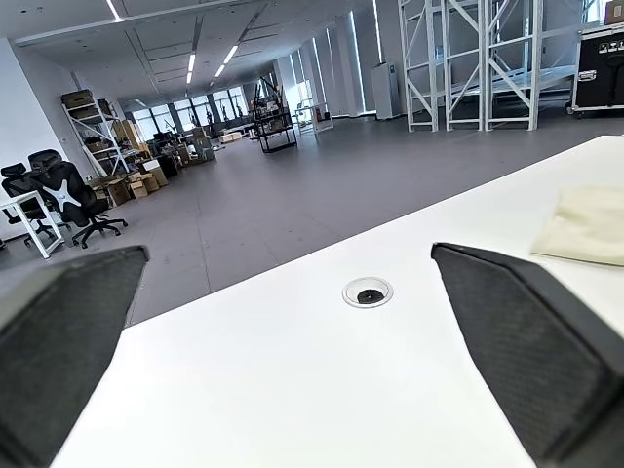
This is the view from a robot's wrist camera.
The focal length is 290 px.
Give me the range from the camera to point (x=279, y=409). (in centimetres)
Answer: 26.6 centimetres.
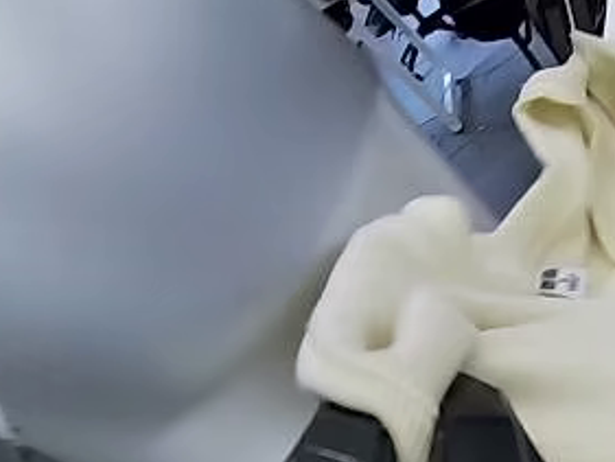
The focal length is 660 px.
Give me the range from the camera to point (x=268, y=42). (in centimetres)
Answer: 17.7 centimetres.
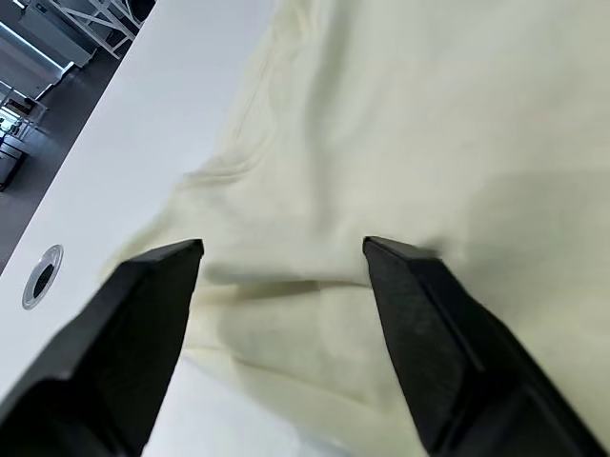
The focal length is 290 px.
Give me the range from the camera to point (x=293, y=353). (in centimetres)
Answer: 10.2 centimetres.
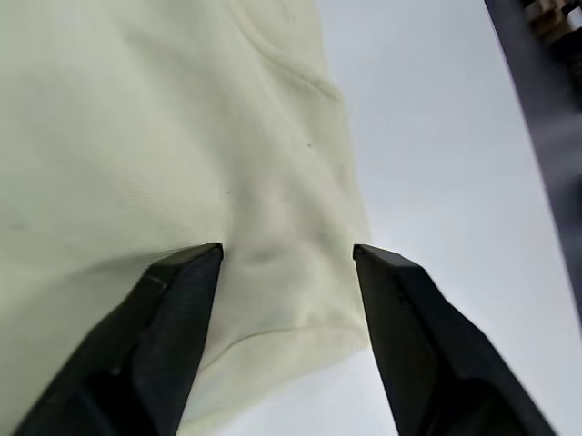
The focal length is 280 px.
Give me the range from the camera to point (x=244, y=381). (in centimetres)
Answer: 9.9 centimetres.
